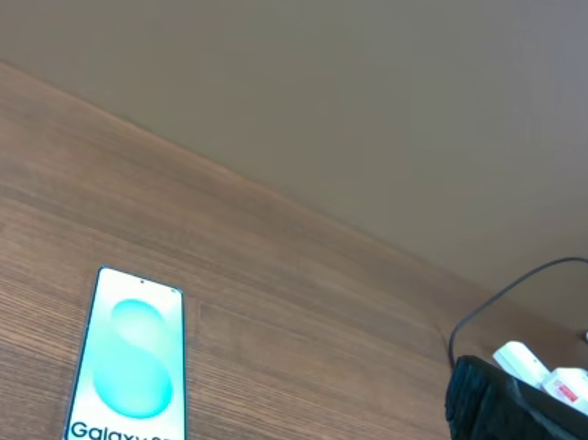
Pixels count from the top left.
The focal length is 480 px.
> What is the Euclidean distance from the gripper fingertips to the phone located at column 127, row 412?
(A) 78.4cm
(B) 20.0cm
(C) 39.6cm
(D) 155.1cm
B
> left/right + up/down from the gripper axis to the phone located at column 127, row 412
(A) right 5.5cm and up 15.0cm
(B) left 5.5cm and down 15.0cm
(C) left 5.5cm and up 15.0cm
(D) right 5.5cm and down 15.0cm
B
